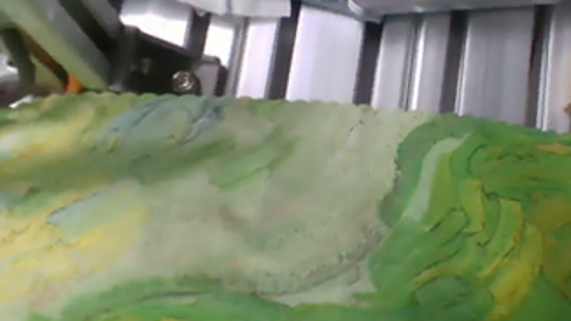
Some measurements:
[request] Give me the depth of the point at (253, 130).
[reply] 0.348 metres
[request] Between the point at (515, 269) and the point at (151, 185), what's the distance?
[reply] 0.162 metres
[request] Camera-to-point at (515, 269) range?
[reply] 0.339 metres
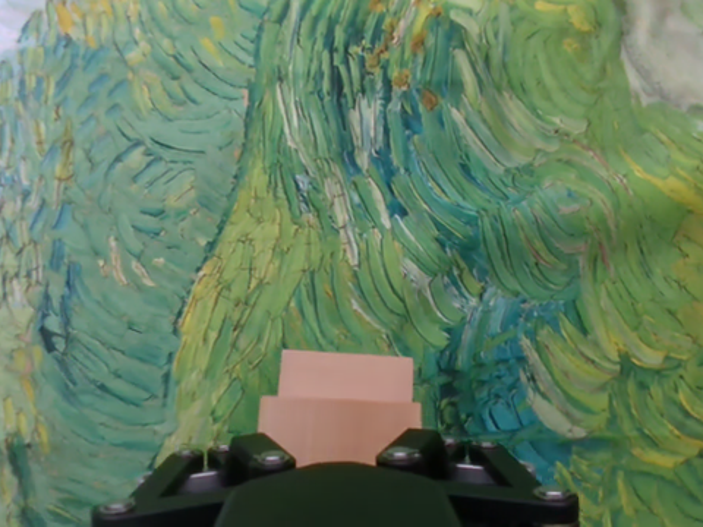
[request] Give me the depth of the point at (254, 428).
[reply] 0.345 metres
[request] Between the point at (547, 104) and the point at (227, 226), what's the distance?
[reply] 0.207 metres
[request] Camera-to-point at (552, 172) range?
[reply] 0.395 metres
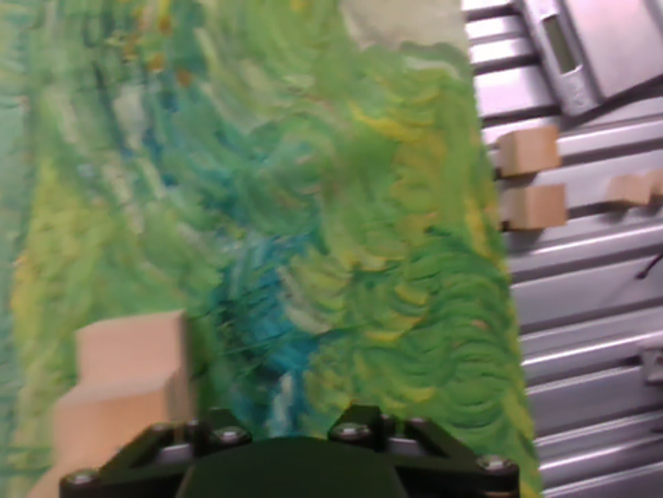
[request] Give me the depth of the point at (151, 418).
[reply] 0.324 metres
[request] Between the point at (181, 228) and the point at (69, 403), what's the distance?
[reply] 0.157 metres
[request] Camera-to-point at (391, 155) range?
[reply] 0.464 metres
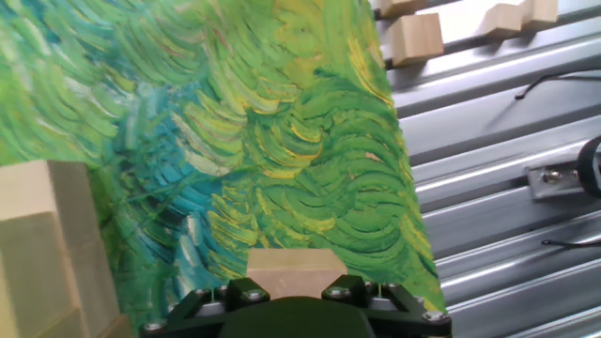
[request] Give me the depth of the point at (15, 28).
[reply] 0.310 metres
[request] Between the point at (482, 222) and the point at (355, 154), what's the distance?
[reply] 0.120 metres
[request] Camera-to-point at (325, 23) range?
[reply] 0.333 metres
